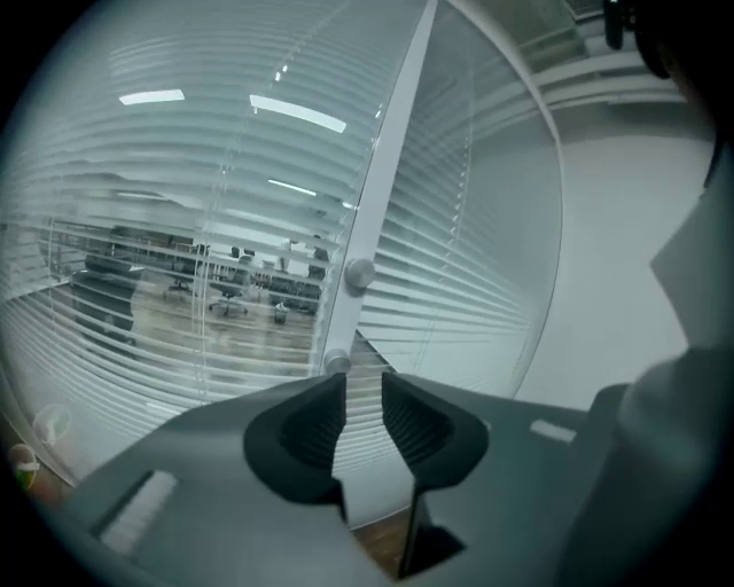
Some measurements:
viewer distance to the surface at 477,181	25.8cm
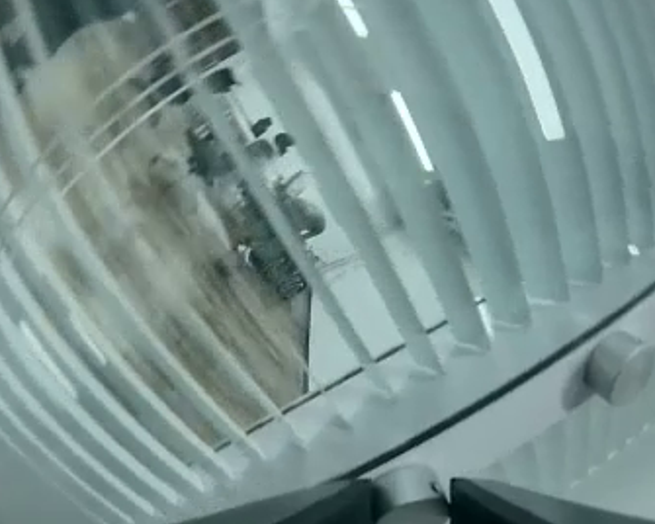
viewer distance to the surface at 517,305	10.3cm
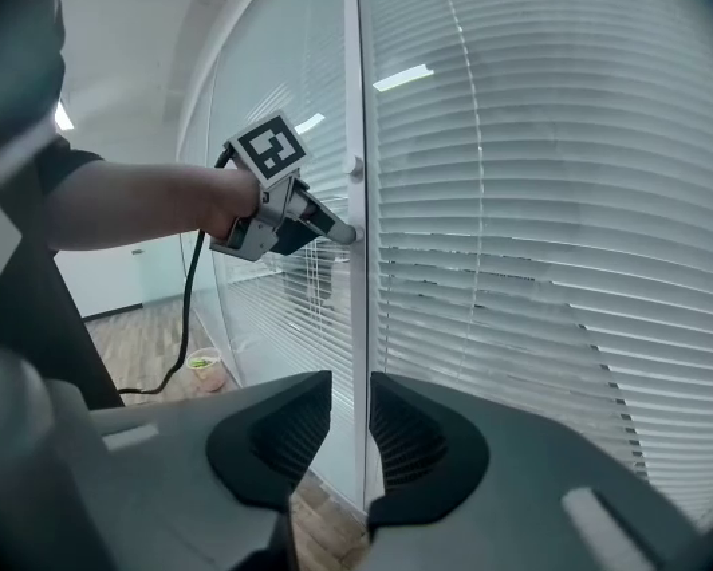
viewer distance to the surface at 331,235	25.9cm
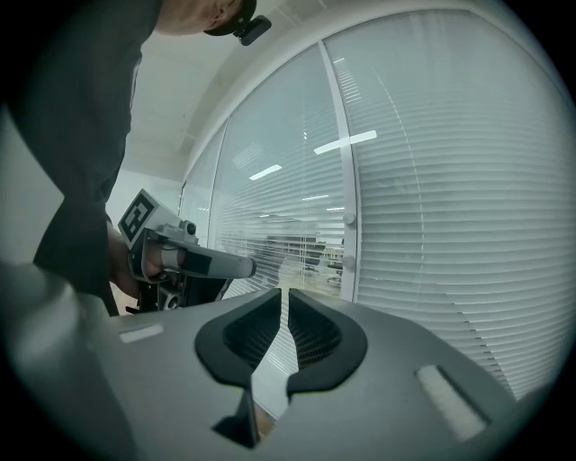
viewer distance to the surface at 389,172	27.8cm
